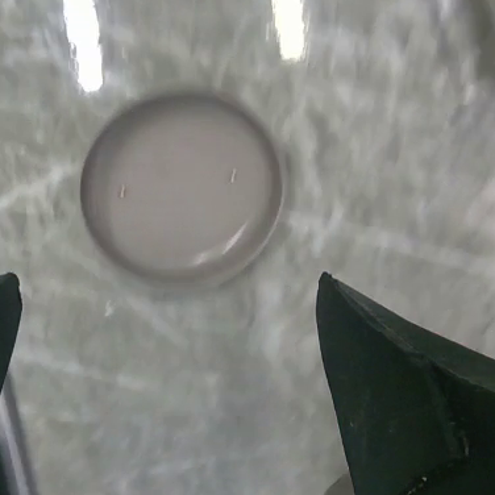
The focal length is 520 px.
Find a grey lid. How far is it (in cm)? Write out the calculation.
Pixel: (183, 181)
Opposite edges: (82, 188), (282, 188)
Size in pixels = 282 - 82 = 200 px
True size ≈ 11.8 cm
Distance from the camera = focal length · true size / size in pixels = 520 · 11.8 / 200 = 30.7 cm
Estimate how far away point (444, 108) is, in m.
0.288
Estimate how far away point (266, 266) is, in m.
0.312
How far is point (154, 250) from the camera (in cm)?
31.5
